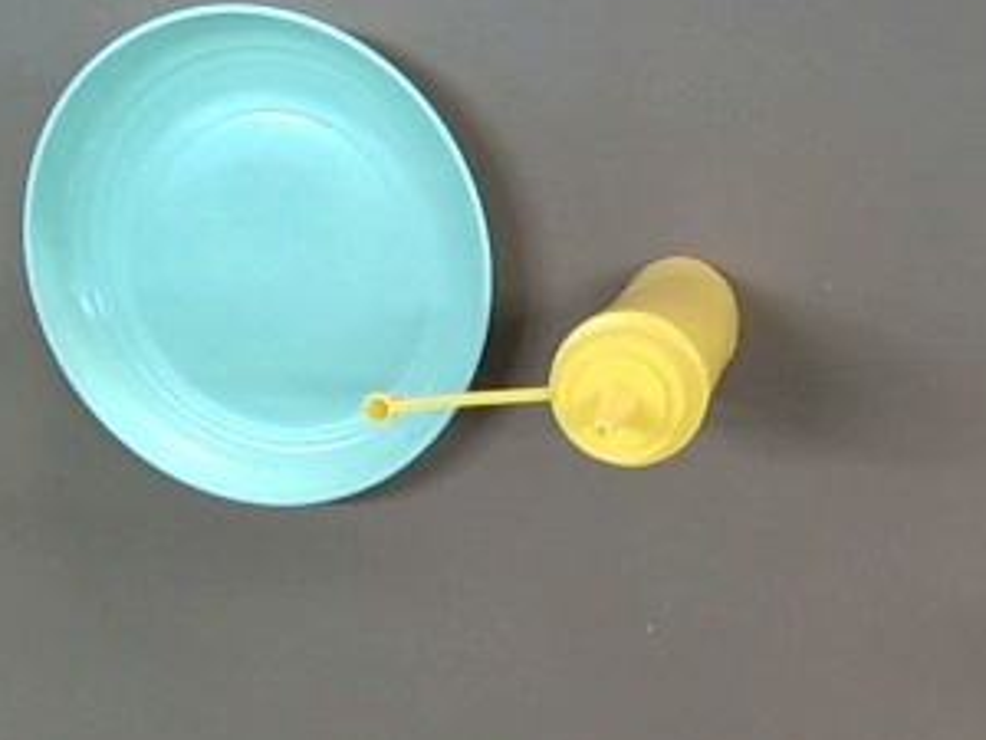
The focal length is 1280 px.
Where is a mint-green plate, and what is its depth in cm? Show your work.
Location: (258, 225)
Edge pixels: (238, 8), (276, 500)
Size in the image = √((276 - 238)² + (500 - 8)²) = 493 px
Actual size ≈ 19.7 cm
Distance = focal length × actual size / size in the image = 1280 × 19.7 / 493 = 51.1 cm
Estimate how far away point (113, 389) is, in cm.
53.7
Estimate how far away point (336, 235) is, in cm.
51.9
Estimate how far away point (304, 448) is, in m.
0.541
